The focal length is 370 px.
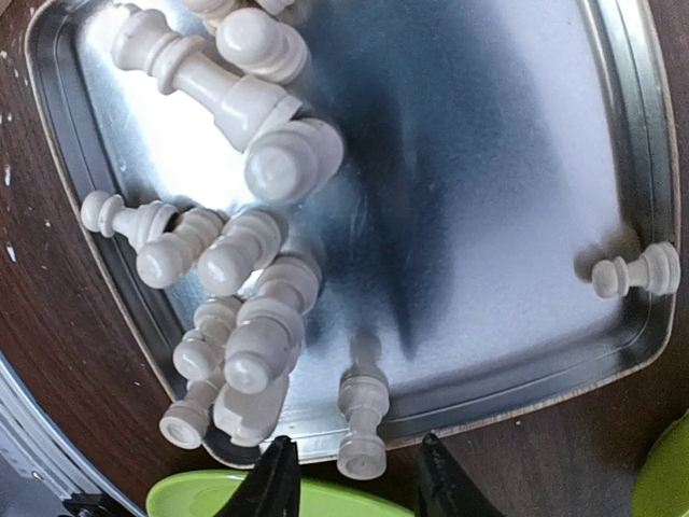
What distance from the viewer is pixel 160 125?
8.8cm

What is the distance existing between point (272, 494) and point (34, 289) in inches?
5.06

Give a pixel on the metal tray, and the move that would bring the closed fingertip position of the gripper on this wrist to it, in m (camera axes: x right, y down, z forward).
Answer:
[495, 194], offset (0.037, -0.071, 0.000)

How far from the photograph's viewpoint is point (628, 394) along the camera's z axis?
0.116m

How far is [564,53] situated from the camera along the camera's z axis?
7.7cm

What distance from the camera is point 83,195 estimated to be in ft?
0.303

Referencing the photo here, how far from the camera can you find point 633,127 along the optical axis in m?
0.081

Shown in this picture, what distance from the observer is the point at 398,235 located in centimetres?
9.7

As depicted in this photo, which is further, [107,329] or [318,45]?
[107,329]

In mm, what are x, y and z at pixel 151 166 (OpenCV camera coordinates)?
(-57, -26, 92)

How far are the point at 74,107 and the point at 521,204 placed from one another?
0.138m

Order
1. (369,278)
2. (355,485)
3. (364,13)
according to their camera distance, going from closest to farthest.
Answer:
1. (364,13)
2. (369,278)
3. (355,485)

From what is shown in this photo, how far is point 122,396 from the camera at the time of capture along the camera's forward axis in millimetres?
127

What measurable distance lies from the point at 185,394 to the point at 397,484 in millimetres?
95

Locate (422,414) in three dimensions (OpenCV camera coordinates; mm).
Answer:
(24, 52, 111)

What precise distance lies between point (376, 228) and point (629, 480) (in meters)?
0.211

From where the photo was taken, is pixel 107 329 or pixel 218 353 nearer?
pixel 218 353

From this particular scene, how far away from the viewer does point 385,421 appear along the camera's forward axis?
11.5 centimetres
